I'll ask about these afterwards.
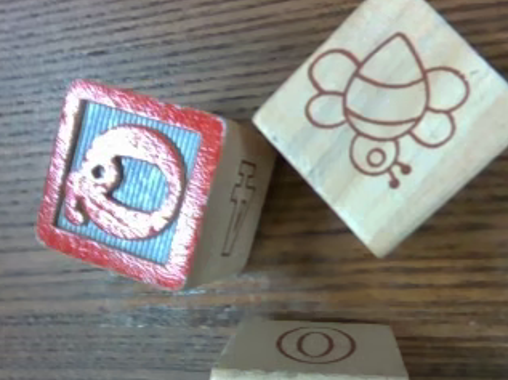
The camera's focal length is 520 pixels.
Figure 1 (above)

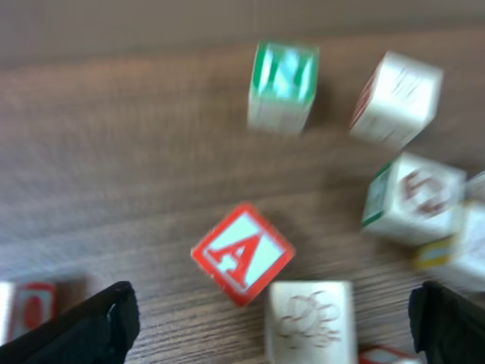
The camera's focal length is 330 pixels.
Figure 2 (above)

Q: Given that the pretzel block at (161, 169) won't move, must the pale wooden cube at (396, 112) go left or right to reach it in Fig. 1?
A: left
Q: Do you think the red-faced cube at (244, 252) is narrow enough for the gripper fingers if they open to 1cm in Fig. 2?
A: no
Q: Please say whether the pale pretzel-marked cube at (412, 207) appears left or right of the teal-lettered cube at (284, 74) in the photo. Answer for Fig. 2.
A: right
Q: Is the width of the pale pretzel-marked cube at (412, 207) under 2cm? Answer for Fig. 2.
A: no
